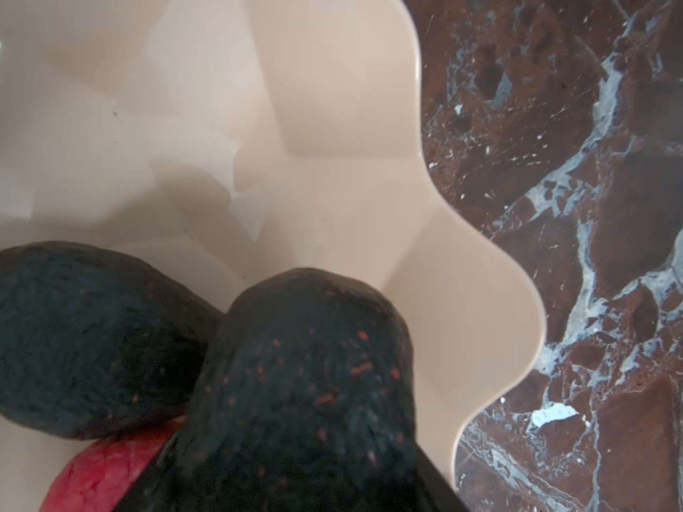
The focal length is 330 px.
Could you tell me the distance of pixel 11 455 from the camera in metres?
0.111

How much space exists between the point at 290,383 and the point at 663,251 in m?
0.242

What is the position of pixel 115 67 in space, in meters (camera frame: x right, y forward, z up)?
(-0.078, 0.104, 0.061)

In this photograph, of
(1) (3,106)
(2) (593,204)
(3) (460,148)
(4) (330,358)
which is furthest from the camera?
(2) (593,204)

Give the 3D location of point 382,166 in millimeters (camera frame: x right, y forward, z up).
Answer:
(13, 119, 29)

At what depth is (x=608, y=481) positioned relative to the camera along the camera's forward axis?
21.2 centimetres

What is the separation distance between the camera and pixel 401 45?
3.80 inches

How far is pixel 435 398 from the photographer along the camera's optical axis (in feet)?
0.417

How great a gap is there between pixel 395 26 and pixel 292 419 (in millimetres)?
96

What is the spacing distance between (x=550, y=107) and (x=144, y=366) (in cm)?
22.1

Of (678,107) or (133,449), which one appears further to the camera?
(678,107)

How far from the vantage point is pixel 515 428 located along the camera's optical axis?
0.640 feet

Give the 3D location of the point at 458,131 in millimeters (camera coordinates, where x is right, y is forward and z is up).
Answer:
(57, 179, 59)

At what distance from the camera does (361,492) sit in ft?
0.206

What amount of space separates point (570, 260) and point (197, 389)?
0.203 m

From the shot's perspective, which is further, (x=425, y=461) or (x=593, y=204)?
(x=593, y=204)

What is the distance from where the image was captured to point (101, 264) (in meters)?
0.094

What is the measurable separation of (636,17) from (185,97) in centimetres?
24.0

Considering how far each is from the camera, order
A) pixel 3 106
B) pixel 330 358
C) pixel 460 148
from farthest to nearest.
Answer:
pixel 460 148, pixel 3 106, pixel 330 358

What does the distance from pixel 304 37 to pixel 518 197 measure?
14.0 centimetres

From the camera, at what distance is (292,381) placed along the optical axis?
2.49 inches

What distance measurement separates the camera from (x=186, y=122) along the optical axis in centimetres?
12.0

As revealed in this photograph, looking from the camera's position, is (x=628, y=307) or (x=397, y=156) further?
(x=628, y=307)
